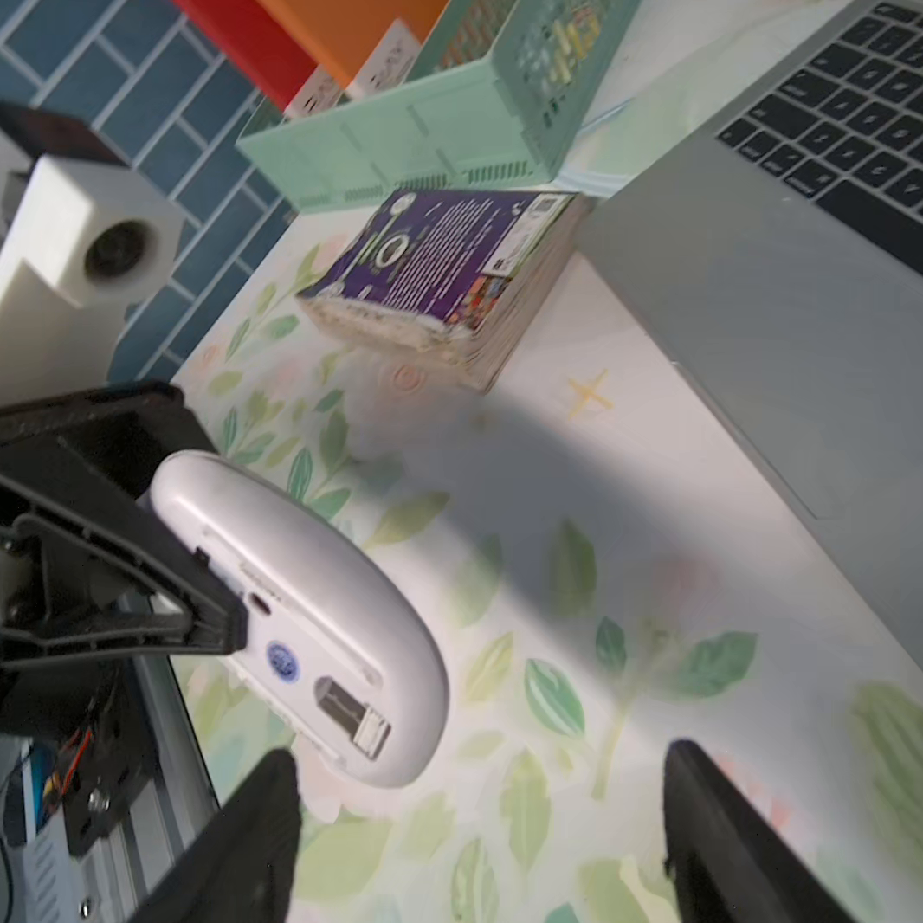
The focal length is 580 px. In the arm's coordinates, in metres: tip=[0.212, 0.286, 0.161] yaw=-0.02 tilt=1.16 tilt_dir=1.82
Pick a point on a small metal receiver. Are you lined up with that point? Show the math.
Small metal receiver: pixel (371, 737)
Going straight down, the gripper lands at: (697, 831)
Offset right in the picture ≈ -0.049 m
Offset up in the picture ≈ 0.013 m
Picture right, in the arm's axes = (cos(yaw), sin(yaw)) = (cos(-0.02), sin(-0.02)) = (1.000, -0.020)
Picture up, in the arm's axes = (-sin(yaw), cos(yaw)) = (0.020, 1.000)
Move = offset right × picture right + offset up × picture up = -0.049 × (1.000, -0.020) + 0.013 × (0.020, 1.000) = (-0.049, 0.014) m
Goal = tip + move = (0.212, 0.286) + (-0.049, 0.014) = (0.163, 0.300) m
Distance to move = √((-0.049)² + 0.014²) = 0.051 m
Lined up (within 0.02 m)? 0.051 ≥ 0.02, so no
